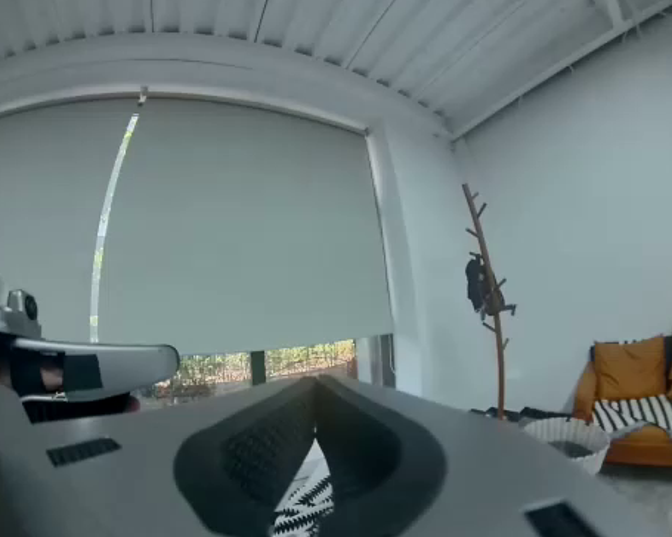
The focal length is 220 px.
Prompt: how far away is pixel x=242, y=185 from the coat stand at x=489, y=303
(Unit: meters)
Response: 1.476

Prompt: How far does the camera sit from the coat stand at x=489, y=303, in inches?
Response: 40.0

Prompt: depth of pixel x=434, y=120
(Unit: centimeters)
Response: 189.5

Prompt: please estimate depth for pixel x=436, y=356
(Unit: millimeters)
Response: 1370

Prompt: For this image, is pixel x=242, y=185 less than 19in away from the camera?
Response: No.

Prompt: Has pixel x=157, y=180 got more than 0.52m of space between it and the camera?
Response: Yes.

